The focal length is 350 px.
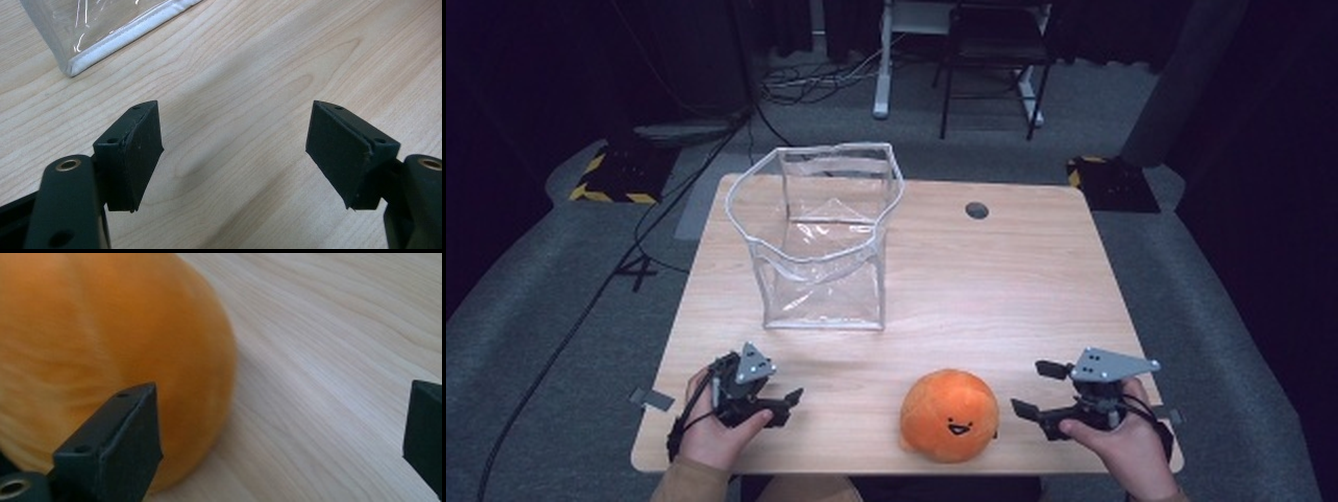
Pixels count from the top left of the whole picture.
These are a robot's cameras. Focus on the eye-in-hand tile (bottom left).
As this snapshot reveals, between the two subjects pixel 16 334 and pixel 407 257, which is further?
pixel 407 257

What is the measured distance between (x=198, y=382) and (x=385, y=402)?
11.8 cm

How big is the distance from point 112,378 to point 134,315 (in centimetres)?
2.6

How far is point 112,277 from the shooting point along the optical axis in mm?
124

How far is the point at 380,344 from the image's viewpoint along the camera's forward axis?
222 mm

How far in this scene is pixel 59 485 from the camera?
0.213 ft

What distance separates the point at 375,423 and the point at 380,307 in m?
0.097

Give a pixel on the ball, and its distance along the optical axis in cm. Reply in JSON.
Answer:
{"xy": [86, 337], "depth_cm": 12.6}

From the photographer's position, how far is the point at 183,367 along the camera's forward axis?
137 mm

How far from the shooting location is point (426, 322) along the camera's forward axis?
8.94 inches

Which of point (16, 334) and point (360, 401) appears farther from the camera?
point (360, 401)

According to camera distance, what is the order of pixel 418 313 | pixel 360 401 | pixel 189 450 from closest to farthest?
pixel 189 450
pixel 360 401
pixel 418 313

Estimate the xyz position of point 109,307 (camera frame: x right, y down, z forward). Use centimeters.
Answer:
(-4.0, -2.5, 12.7)

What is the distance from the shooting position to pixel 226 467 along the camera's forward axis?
19.1 cm

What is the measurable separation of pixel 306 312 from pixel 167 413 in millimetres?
152

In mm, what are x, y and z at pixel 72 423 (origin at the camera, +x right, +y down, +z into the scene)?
(-49, 15, 120)

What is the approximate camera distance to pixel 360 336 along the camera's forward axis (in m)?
0.229

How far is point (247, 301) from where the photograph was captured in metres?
0.266
